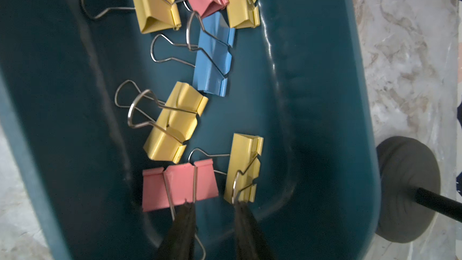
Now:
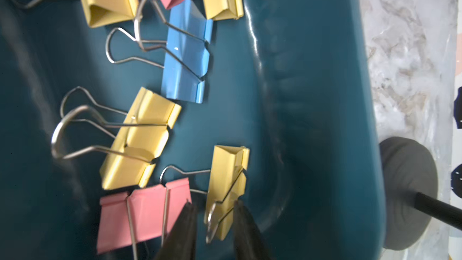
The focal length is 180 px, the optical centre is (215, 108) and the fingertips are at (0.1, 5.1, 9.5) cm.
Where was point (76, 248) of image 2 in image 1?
[126, 206]
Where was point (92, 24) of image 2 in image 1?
[143, 31]
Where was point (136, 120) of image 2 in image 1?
[176, 106]
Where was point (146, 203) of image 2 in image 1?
[178, 177]
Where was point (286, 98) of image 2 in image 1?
[296, 94]
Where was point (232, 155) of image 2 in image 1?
[249, 140]
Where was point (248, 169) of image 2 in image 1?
[262, 156]
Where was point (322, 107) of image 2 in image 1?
[326, 100]
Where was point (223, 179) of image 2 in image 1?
[241, 161]
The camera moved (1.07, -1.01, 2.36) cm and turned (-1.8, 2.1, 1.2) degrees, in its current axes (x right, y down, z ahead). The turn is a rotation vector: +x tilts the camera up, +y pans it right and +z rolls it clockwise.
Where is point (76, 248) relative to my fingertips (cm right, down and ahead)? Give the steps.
Match in image 1: (126, 206)
Lens distortion: small
With the camera's turn undone = (126, 206) rotated by (1.8, -2.1, -1.2) degrees = (121, 202)
Parallax in y = 202 - 248 = -46 px
Pixels from centre = 202 - 108 = 94 px
Depth = (focal length * move down - pixels from centre * move ahead) / parallax = (180 * (-1.01) - 94 * 2.36) / (-46) = (-181.8 - 221.84) / (-46) = -403.64 / (-46) = 8.8 cm
Right of the camera: about -6.8 cm
Down from the camera: about 6.4 cm
From the fingertips = (right, down, depth) - fingertips = (-6.8, 6.4, 8.8) - (0.1, 5.1, 9.5) = (-6.9, 1.3, -0.7) cm
Would the fingertips close on that exact spot? no
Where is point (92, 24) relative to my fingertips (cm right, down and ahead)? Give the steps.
Match in image 1: (143, 31)
Lens distortion: small
With the camera's turn undone = (143, 31) rotated by (1.8, -2.1, -1.2) degrees = (132, 25)
Parallax in x = 132 - 92 = 40 px
Pixels from centre = 132 - 215 = -83 px
Depth = (focal length * move right - pixels from centre * move ahead) / parallax = (180 * 1.07 - (-83) * 2.36) / 40 = (192.6 - (-195.88)) / 40 = 388.48 / 40 = 9.7 cm
Right of the camera: about -6.7 cm
Down from the camera: about -4.2 cm
From the fingertips = (right, down, depth) - fingertips = (-6.7, -4.2, 9.7) - (0.1, 5.1, 9.5) = (-6.8, -9.3, 0.2) cm
Would the fingertips close on that exact spot? no
